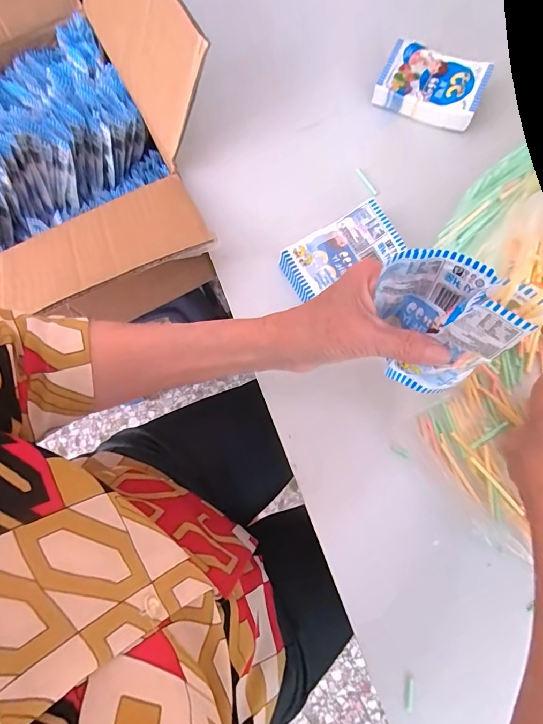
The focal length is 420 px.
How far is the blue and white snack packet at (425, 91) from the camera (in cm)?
43.7
